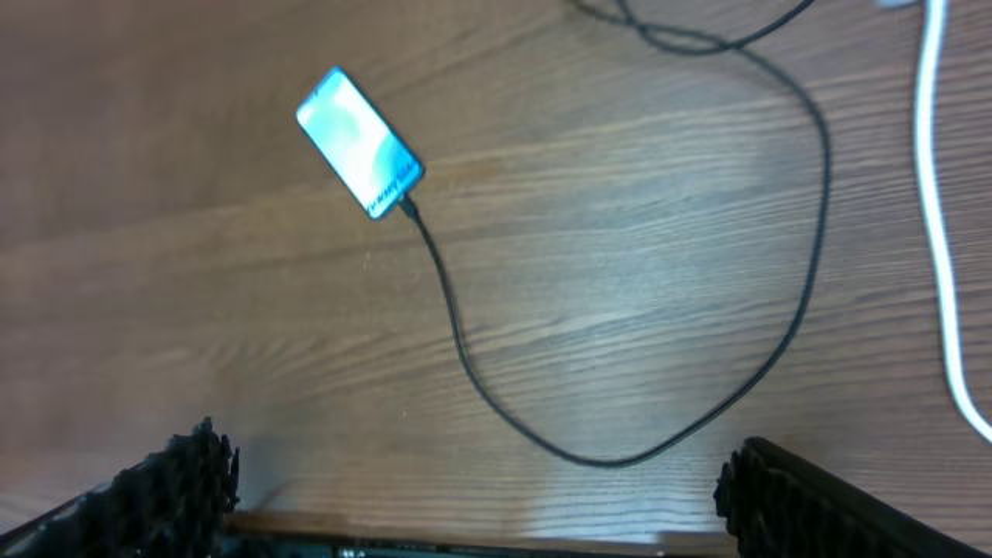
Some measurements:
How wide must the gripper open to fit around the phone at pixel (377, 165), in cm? roughly 7.3 centimetres
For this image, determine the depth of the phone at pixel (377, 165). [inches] Maybe 19.9 inches.
